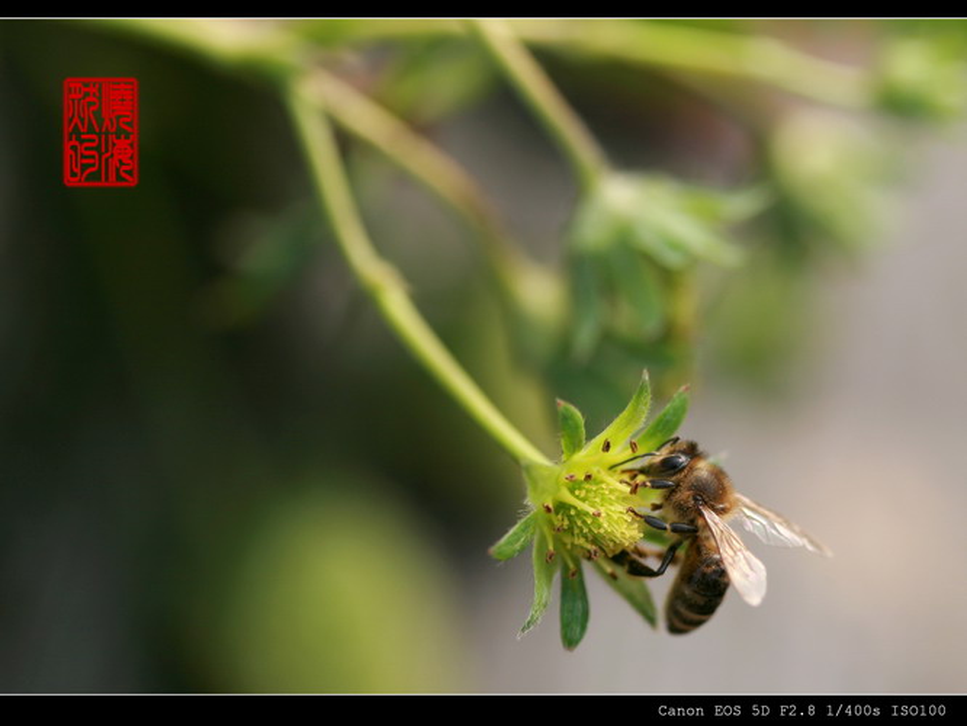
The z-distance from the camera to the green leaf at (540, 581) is 10.6 cm.
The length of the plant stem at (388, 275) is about 3.1 cm.
